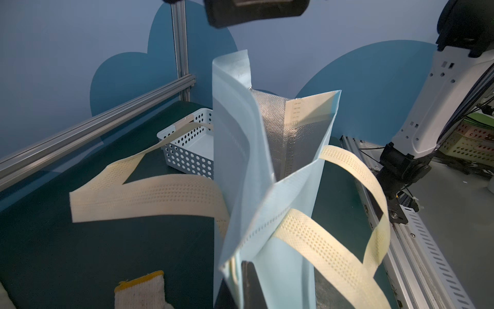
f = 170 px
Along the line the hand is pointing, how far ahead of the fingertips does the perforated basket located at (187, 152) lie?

299 mm

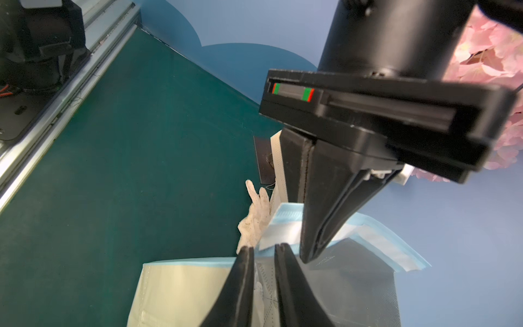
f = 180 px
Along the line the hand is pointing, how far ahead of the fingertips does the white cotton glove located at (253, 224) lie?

255 mm

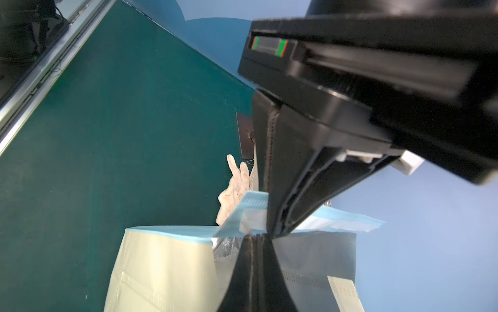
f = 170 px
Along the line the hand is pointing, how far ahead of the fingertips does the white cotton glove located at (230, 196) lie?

273 mm

